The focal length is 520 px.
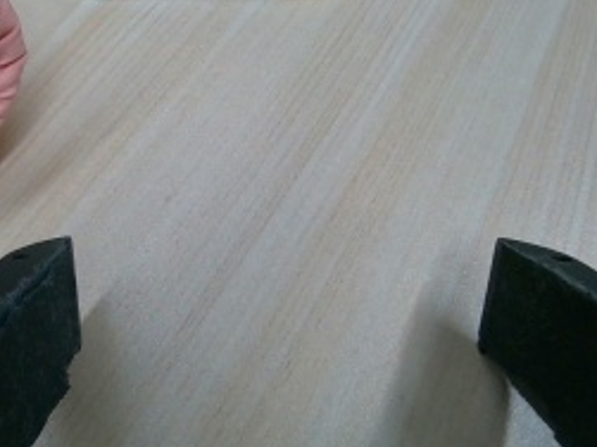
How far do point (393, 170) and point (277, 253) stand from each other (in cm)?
3.7

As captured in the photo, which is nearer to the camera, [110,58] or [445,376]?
[445,376]

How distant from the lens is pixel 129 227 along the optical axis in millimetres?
112

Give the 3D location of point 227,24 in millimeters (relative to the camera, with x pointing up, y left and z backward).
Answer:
(57, 21, -147)

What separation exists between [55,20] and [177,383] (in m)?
0.110

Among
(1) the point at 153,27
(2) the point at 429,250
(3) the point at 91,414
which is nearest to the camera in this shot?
(3) the point at 91,414

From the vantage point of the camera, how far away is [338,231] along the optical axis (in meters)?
0.118

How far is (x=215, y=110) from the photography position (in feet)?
0.431

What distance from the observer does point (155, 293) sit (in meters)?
0.106

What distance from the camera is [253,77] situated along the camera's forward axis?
0.453ft

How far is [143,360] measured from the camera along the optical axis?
9.9 cm

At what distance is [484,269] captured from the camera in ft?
0.387

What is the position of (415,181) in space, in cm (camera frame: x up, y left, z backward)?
(1.0, -2.7, -12.7)

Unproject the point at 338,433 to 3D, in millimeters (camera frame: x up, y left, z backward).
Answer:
(-39, -7, -97)

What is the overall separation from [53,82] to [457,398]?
0.400 ft

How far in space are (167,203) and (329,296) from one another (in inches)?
1.65

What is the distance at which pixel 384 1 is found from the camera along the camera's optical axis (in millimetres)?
158

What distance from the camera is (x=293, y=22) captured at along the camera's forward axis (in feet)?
0.493

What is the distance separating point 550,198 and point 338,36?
7.0 cm

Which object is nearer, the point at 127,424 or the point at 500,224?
the point at 127,424

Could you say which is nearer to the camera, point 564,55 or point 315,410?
point 315,410

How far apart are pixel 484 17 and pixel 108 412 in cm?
14.6

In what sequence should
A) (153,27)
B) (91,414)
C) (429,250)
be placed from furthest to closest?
(153,27) → (429,250) → (91,414)
